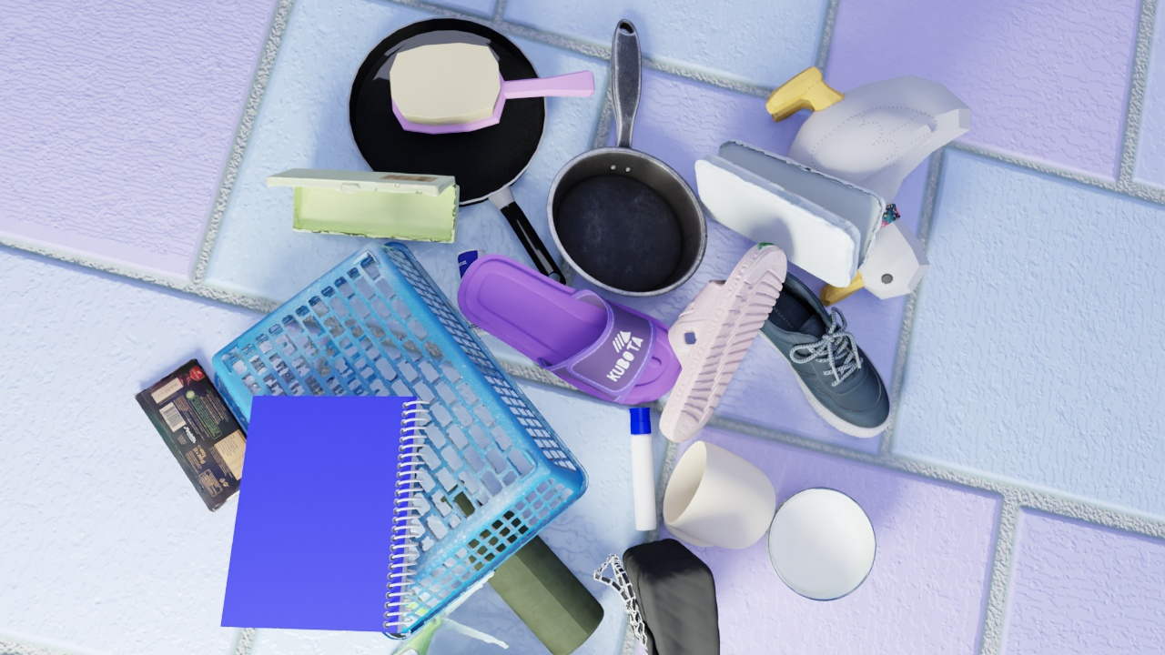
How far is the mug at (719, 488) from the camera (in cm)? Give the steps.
Edge pixels: (663, 498), (775, 498)
Physical size across the line of sight ≈ 12.1 cm
Apparent size = 775 - 663 = 112 px
Focal length ≈ 840 px
Distance from the camera = focal length * physical size / apparent size = 840 * 12.1 / 112 = 90.8 cm
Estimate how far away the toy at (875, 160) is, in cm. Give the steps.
Edge pixels: (883, 80), (883, 298)
Physical size across the line of sight ≈ 24.5 cm
Apparent size = 298 - 80 = 218 px
Distance from the camera = focal length * physical size / apparent size = 840 * 24.5 / 218 = 94.4 cm
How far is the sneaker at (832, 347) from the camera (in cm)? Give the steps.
Edge pixels: (783, 282), (884, 430)
Physical size across the line of sight ≈ 20.0 cm
Apparent size = sqrt((884 - 783)^2 + (430 - 282)^2) = 179 px
Distance from the camera = focal length * physical size / apparent size = 840 * 20.0 / 179 = 93.9 cm
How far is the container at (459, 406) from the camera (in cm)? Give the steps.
Edge pixels: (293, 295), (497, 567)
Physical size across the line of sight ≈ 34.4 cm
Apparent size = sqrt((497 - 293)^2 + (567 - 295)^2) = 340 px
Distance from the camera = focal length * physical size / apparent size = 840 * 34.4 / 340 = 85.0 cm
